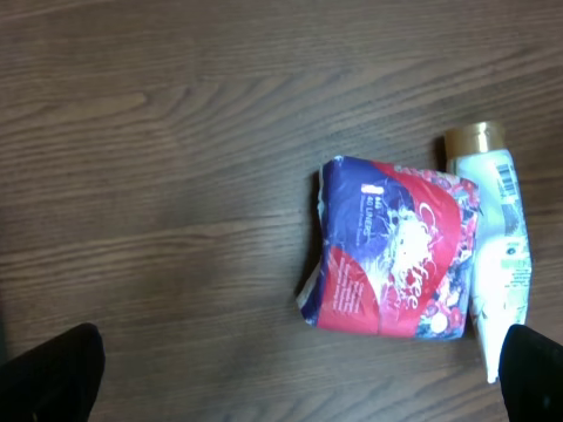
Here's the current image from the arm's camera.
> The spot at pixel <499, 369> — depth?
0.087 m
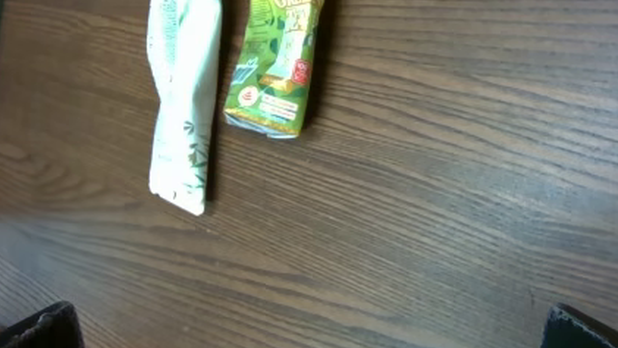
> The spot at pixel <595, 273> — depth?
0.265 m
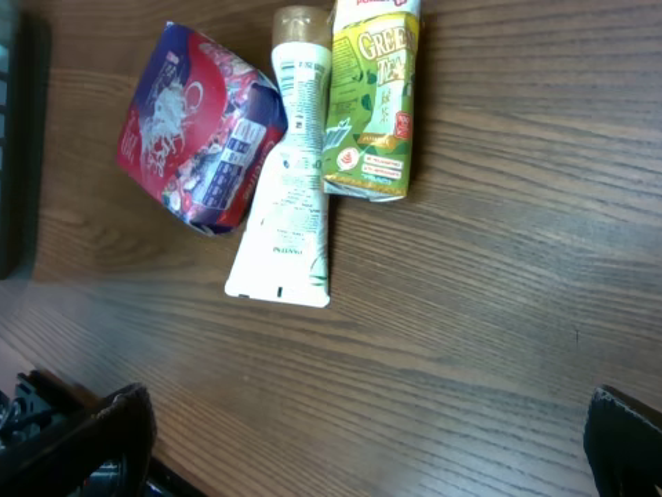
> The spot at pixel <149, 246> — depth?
0.465 m
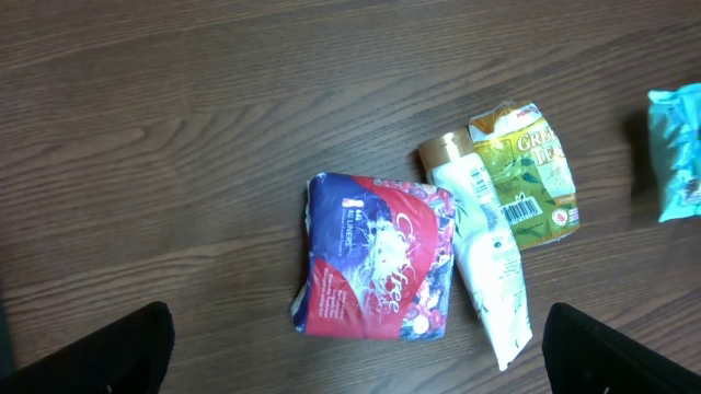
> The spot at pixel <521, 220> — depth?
0.319 m
